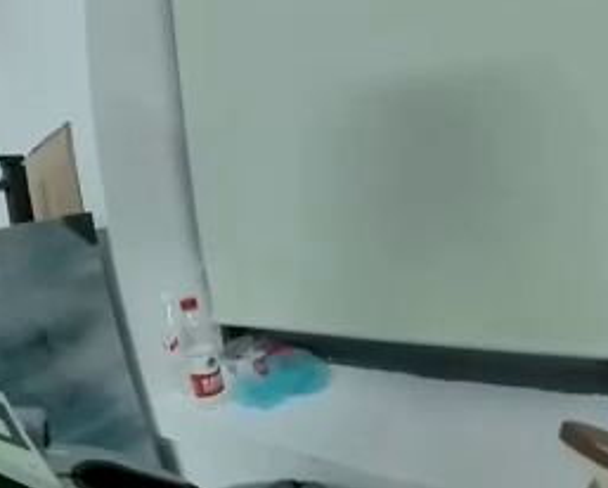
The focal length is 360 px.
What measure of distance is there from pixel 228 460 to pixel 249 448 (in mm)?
85

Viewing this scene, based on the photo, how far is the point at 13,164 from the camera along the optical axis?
652 millimetres

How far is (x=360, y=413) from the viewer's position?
582 mm

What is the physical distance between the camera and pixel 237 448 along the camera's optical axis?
22.37 inches

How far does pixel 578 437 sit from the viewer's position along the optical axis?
39.4 cm

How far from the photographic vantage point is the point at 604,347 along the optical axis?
43.8 centimetres

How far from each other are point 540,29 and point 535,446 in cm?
60.0

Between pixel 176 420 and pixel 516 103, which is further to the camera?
pixel 176 420

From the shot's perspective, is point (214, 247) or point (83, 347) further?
point (214, 247)

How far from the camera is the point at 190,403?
664 mm

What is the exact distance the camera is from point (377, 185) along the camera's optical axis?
0.590 meters

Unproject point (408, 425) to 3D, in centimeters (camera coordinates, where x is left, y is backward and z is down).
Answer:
(-17.6, -53.1, 29.6)

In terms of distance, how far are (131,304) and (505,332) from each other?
2.232 feet

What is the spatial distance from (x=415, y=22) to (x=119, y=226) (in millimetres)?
618

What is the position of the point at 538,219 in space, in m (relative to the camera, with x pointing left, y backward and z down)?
(-0.341, -0.475, -0.045)

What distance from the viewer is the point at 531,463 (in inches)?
15.34

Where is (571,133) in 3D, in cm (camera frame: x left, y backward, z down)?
(-37.0, -43.5, -16.6)

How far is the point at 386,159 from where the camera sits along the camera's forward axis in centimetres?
57.5

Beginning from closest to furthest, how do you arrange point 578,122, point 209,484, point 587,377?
point 578,122 < point 587,377 < point 209,484

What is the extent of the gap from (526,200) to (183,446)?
78.8 cm

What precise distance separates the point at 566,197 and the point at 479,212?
0.424 feet

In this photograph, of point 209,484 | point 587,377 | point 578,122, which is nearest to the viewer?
point 578,122

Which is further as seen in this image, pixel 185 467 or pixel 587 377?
pixel 185 467
